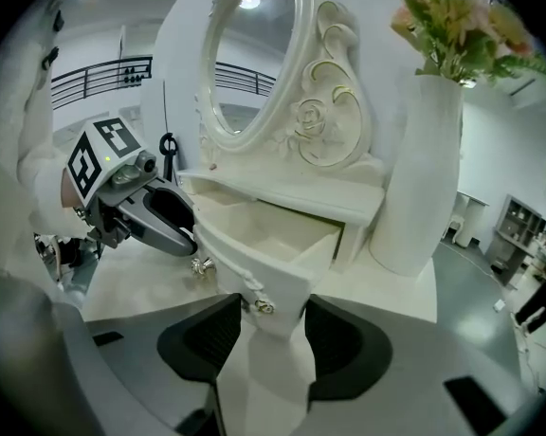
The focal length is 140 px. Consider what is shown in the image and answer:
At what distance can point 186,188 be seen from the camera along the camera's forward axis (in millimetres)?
555

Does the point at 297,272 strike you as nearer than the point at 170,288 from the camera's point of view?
Yes

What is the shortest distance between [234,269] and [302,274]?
4.8 cm

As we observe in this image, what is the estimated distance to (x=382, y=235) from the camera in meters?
0.173

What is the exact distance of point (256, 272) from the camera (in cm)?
8.9

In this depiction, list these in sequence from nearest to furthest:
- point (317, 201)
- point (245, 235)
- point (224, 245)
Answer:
point (224, 245) < point (317, 201) < point (245, 235)

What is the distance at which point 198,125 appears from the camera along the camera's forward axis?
53.6cm

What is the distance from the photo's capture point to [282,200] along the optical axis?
0.147 meters

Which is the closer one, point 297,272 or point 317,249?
point 297,272

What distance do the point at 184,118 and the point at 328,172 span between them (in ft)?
3.428

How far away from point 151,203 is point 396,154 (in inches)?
13.60

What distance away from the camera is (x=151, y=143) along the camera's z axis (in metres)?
1.172

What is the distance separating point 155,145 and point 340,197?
1.879 metres

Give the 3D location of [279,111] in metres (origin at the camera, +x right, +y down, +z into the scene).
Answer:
(0.012, -0.210, 0.248)

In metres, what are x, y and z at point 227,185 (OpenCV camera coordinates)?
(-0.084, -0.060, 0.252)

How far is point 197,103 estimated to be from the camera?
47.4 cm

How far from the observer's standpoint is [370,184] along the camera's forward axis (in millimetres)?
192

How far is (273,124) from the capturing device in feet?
0.895

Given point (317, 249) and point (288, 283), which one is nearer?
point (288, 283)

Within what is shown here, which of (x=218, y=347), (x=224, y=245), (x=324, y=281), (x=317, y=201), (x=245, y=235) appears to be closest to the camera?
(x=218, y=347)

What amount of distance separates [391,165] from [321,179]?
111 mm

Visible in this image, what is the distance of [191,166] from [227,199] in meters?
0.662

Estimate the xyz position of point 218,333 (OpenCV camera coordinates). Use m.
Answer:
(-0.029, 0.061, 0.061)
